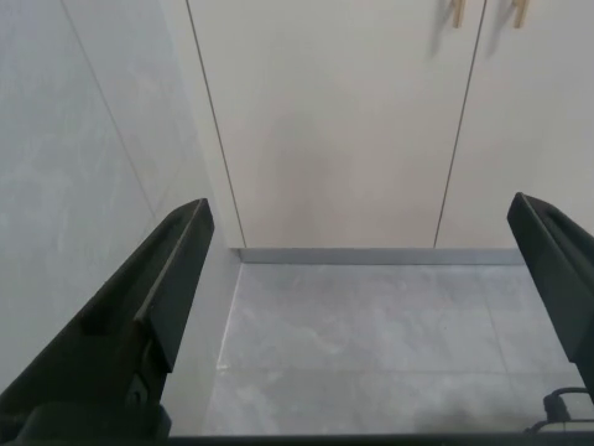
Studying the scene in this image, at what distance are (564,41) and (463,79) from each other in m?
0.144

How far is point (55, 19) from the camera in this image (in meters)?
0.362

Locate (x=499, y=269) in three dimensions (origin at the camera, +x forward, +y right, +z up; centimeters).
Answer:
(87.9, 46.6, -10.8)

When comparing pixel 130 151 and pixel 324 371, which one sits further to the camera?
pixel 324 371

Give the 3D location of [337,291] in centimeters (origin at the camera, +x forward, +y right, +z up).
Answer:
(87.8, 8.8, -15.4)

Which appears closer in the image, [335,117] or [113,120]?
[113,120]

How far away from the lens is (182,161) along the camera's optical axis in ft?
2.025

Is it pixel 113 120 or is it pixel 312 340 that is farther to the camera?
pixel 312 340

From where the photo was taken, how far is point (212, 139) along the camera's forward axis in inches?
26.89

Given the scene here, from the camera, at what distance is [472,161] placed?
670 mm

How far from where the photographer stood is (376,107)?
619mm

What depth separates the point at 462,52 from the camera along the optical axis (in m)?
0.552

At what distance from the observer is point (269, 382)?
74.9 centimetres

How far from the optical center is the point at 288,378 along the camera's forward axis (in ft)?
2.456

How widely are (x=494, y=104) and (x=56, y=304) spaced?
0.624 m

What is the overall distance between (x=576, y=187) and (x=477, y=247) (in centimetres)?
21.5

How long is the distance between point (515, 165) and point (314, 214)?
37.5cm
